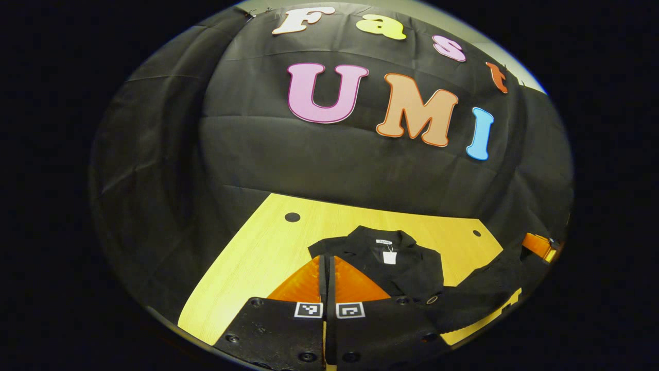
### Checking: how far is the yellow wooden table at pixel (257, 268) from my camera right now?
about 298 millimeters

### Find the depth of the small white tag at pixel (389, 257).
about 356 millimeters

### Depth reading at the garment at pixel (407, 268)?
about 305 millimeters

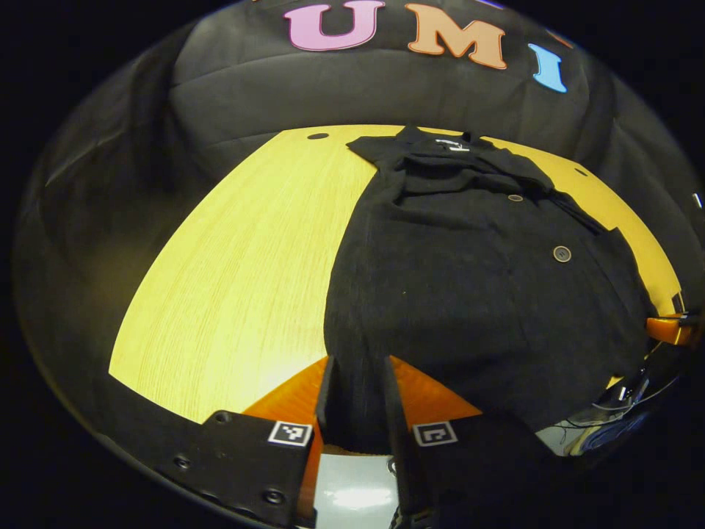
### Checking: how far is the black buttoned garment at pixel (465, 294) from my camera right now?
about 155 millimeters

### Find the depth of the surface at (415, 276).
about 172 millimeters

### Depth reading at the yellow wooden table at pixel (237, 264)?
about 194 millimeters

